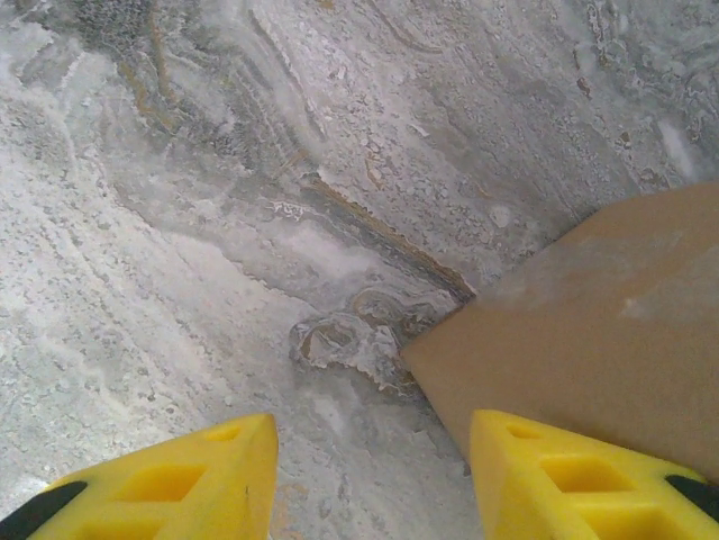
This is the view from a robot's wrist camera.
- point [236, 135] to point [78, 164] straight line (centimetres): 5.8
- Distance (point [209, 44], point [207, 95]) (centimetres): 2.1
- measured depth of point [209, 44] (centimetres): 17.3
